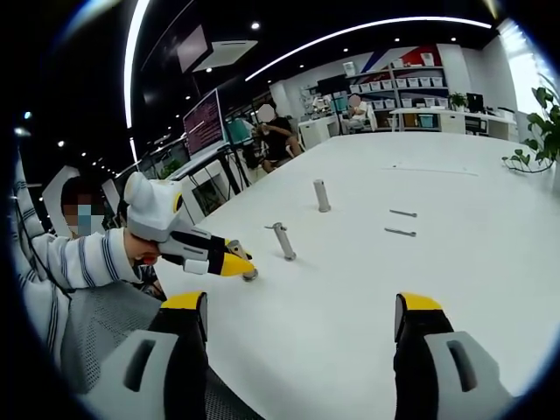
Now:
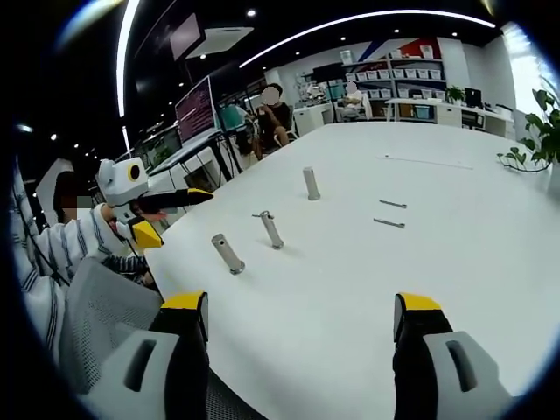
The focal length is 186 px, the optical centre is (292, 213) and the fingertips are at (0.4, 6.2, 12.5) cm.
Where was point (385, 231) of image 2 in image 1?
[396, 240]
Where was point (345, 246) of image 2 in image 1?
[357, 256]
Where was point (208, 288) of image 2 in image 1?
[219, 296]
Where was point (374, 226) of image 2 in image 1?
[385, 235]
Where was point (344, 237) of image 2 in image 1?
[356, 247]
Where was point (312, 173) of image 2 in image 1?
[323, 185]
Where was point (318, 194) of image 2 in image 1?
[328, 206]
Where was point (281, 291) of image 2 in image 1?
[294, 301]
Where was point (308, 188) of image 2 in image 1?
[319, 200]
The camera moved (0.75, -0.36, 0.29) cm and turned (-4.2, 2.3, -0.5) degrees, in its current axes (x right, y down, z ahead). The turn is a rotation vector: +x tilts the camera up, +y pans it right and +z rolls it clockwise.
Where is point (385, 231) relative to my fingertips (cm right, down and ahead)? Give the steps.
Same point in image 1: (396, 240)
Lens distortion: too large to triangulate
Depth ≈ 24.5 cm
Right of the camera ≈ 13.5 cm
Down from the camera ≈ 2.5 cm
Offset = (right, down, depth) − fingertips = (13.5, 2.5, 24.5) − (0.4, 6.2, 12.5) = (13.1, -3.7, 12.0) cm
Between the fingers? no
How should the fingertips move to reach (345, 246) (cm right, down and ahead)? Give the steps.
Same point in image 1: (357, 256)
Lens distortion: small
Without the rotation = (357, 256) rotated by (4.2, -2.3, 0.5) degrees = (348, 242)
Parallax in y = 242 − 246 = -4 px, too small to triangulate
Depth ≈ 24.7 cm
Right of the camera ≈ 7.3 cm
Down from the camera ≈ 4.5 cm
Offset = (right, down, depth) − fingertips = (7.3, 4.5, 24.7) − (0.4, 6.2, 12.5) = (6.9, -1.7, 12.2) cm
Between the fingers? no
